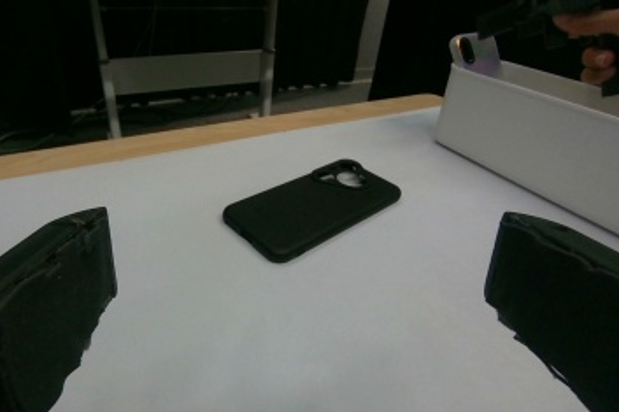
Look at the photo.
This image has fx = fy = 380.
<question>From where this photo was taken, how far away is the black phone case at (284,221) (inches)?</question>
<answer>12.2 inches</answer>
